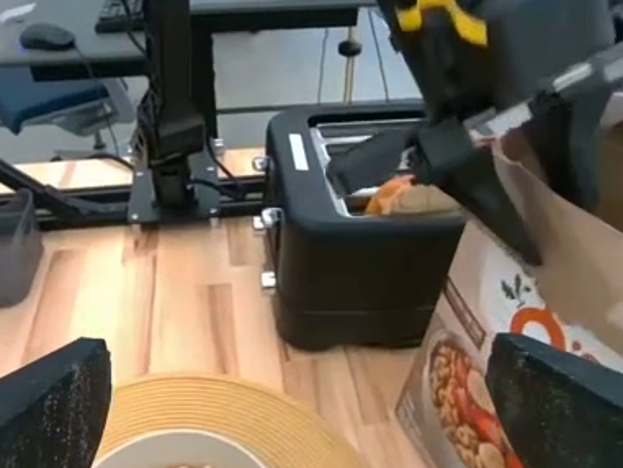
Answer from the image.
How far does the point at [313, 419] sit from the point at [67, 36]?
A: 228 mm
B: 1955 mm
C: 955 mm
D: 467 mm
=> C
Please determine whether the point at [229, 213] is closer to the camera than the point at [612, 262].
A: No
B: Yes
=> A
Give me the depth of the point at [313, 419].
A: 276 mm
B: 1673 mm
C: 504 mm
D: 918 mm
=> C
